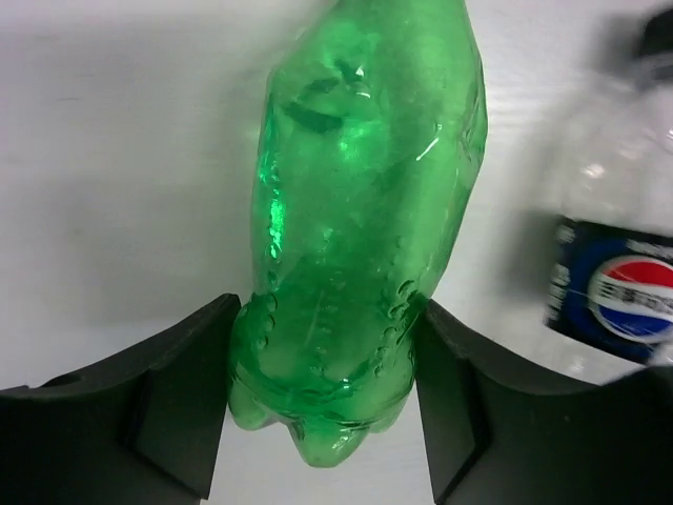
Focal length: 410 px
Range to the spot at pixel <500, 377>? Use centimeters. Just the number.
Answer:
7.3
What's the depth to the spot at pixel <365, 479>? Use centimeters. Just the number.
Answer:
19.7
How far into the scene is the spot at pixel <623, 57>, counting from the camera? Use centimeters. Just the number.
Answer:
15.1
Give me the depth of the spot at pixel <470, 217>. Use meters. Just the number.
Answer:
0.162
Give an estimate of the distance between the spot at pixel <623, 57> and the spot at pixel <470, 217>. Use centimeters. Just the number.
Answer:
8.0
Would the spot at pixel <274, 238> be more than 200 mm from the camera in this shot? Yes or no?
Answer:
No.
